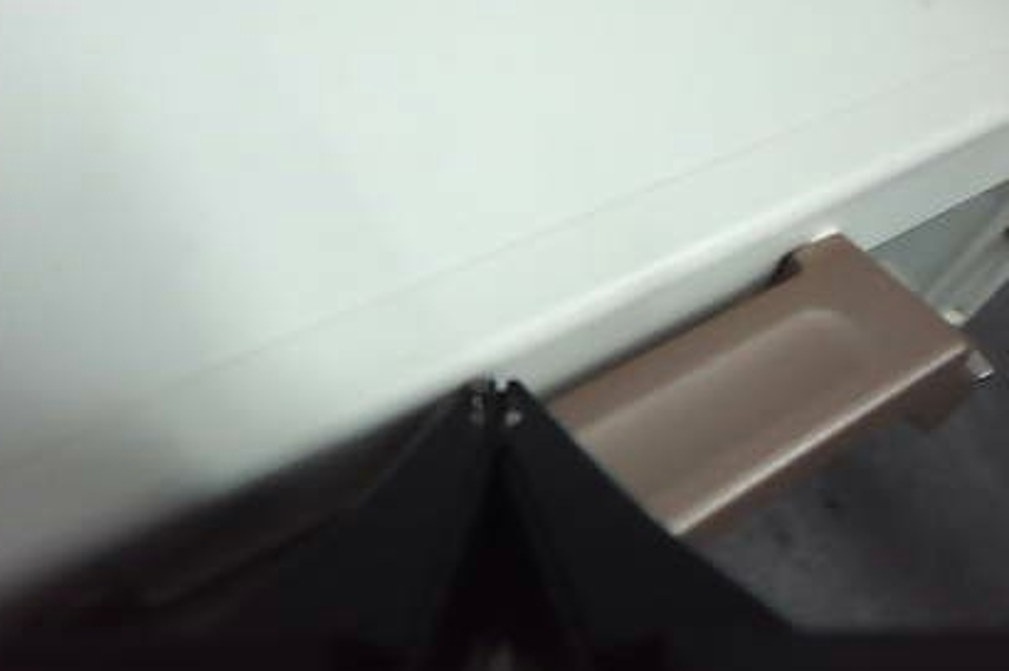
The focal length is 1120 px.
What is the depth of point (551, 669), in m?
0.091
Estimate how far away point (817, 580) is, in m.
0.359
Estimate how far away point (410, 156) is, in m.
0.158
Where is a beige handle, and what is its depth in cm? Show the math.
Pixel: (748, 395)
Endpoints: (721, 311), (811, 459)
Size in pixels = √((811 - 721)² + (459 - 311)²) = 173 px
True size ≈ 2.4 cm
Distance from the camera = focal length · true size / size in pixels = 1120 · 2.4 / 173 = 15.5 cm
